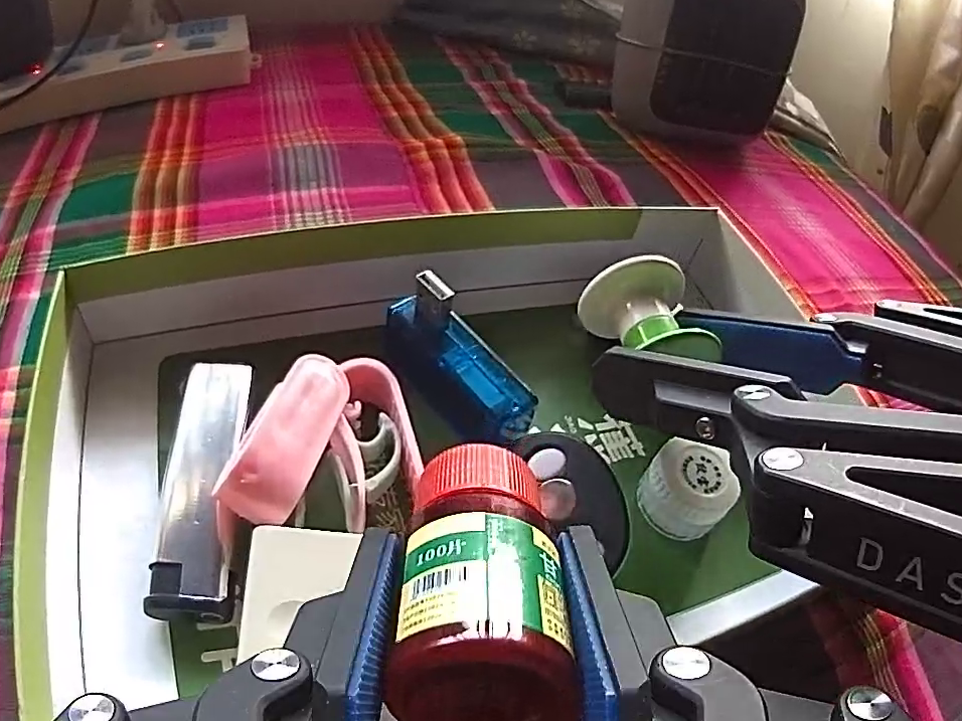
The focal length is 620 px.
Seen from the reverse side of a transparent slide of this photo, which side of the spool is the dark pill bottle at (x=479, y=596) on: left or right? Answer: right
Which way should the camera pan to bring the spool to the middle of the frame: left or right? Answer: right
Does the right side of the frame lie nearer to the pink case at (x=294, y=441) than the left side does? Answer: no
Left or right: which direction should I push the shallow green-rimmed box at (x=45, y=427) to close its gap with the photo's centre line? Answer: right
